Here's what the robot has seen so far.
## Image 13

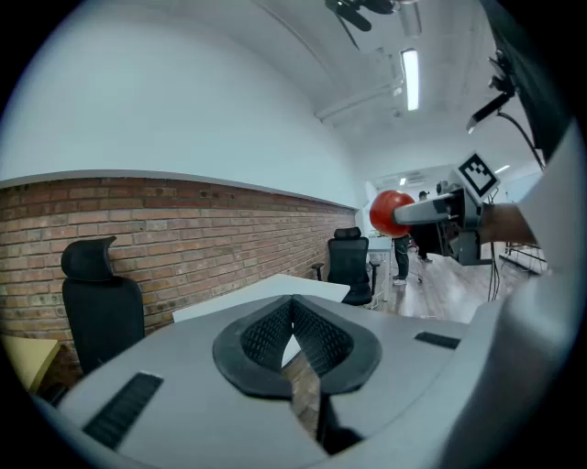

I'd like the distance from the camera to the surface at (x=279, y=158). 1.07 meters.
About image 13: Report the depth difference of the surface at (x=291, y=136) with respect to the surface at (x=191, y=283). 0.58 meters.
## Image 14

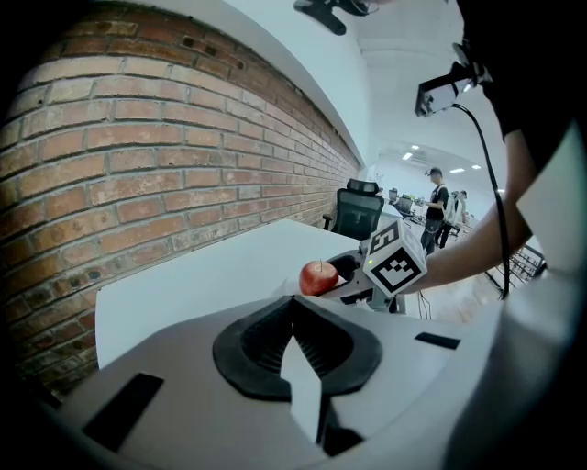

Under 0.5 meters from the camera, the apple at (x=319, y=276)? Yes.
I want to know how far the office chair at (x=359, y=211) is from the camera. 1.39 meters.
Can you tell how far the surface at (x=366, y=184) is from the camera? 1.40 meters.
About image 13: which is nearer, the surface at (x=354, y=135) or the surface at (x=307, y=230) The surface at (x=307, y=230).
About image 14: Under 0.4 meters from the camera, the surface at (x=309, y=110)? No.
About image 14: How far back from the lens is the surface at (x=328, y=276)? 0.24 meters.
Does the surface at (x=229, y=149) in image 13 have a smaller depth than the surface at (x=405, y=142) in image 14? Yes.
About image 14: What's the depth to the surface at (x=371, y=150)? 2.57 meters.
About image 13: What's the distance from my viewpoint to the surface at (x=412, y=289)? 1.78 meters.
